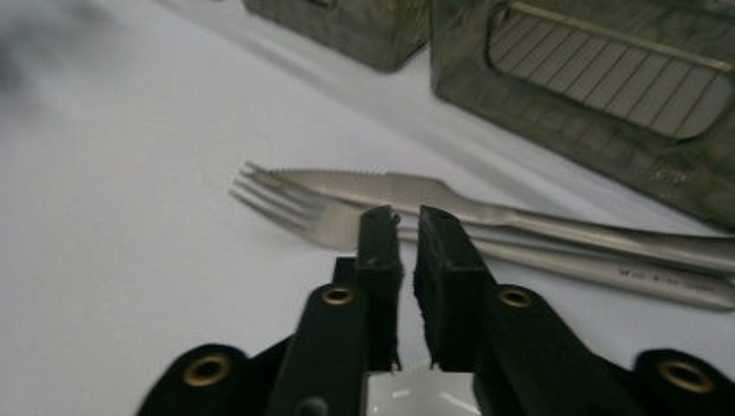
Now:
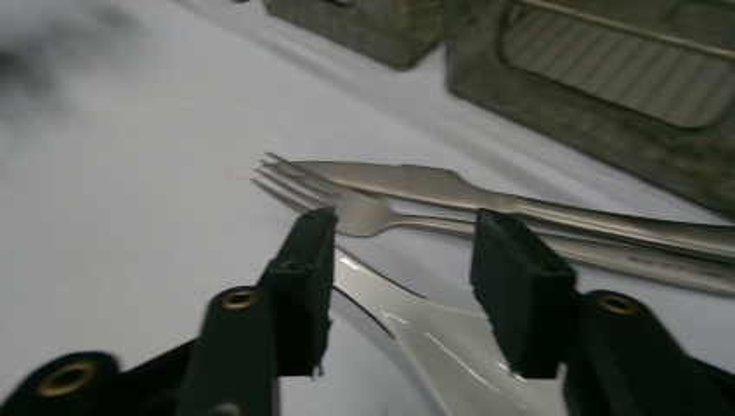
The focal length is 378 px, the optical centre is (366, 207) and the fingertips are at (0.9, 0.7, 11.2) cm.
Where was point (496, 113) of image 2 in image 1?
[483, 118]
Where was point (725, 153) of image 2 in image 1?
[715, 163]
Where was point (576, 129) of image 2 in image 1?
[565, 136]
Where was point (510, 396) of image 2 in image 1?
out of view
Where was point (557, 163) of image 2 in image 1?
[546, 172]
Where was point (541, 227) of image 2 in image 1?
[531, 239]
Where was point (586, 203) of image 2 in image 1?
[577, 215]
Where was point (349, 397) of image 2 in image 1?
out of view
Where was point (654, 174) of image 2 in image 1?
[643, 183]
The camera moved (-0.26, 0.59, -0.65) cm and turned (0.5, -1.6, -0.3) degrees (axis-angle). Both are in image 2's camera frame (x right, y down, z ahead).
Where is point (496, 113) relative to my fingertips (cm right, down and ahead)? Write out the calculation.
Same point in image 1: (483, 118)
Lens distortion: small
Without the rotation = (483, 118) rotated by (-0.5, 1.6, 0.3) degrees = (495, 121)
Parallax in y = 121 − 113 = 8 px, too small to triangulate
Estimated depth ≈ 19.3 cm
Right of the camera = (x − centre x) × depth ÷ focal length = (496 − 366) × 19.3 ÷ 378 = 6.6 cm
Down from the camera = (y − centre y) × depth ÷ focal length = (113 − 207) × 19.3 ÷ 378 = -4.8 cm
Offset = (right, down, depth) − fingertips = (6.6, -4.8, 19.3) − (0.9, 0.7, 11.2) = (5.7, -5.5, 8.1) cm
Between the fingers? no
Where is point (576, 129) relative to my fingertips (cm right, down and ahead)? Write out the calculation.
Same point in image 1: (565, 136)
Lens distortion: small, but there's too little parallax to triangulate reliably
Estimated depth ≈ 16.4 cm
Right of the camera = (x − centre x) × depth ÷ focal length = (576 − 366) × 16.4 ÷ 378 = 9.1 cm
Down from the camera = (y − centre y) × depth ÷ focal length = (129 − 207) × 16.4 ÷ 378 = -3.4 cm
Offset = (right, down, depth) − fingertips = (9.1, -3.4, 16.4) − (0.9, 0.7, 11.2) = (8.2, -4.1, 5.2) cm
Between the fingers? no
